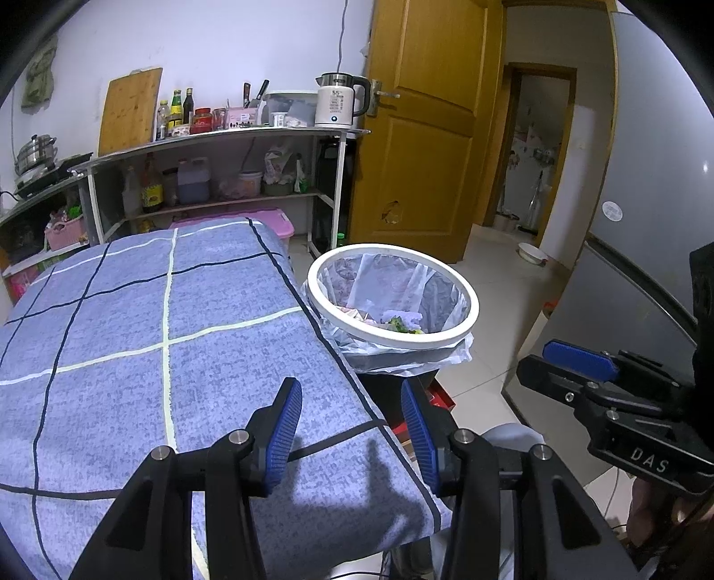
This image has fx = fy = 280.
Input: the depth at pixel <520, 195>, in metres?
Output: It's 2.712 metres away.
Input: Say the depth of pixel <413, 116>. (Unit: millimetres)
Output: Around 1023 millimetres.
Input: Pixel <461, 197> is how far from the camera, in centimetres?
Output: It's about 141.3 centimetres away.
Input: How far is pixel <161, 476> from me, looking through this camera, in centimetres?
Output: Depth: 5.2 centimetres.
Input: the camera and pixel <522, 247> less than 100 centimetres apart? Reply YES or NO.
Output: NO.
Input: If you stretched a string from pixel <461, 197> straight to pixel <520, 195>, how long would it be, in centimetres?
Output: 208.5 centimetres or so.
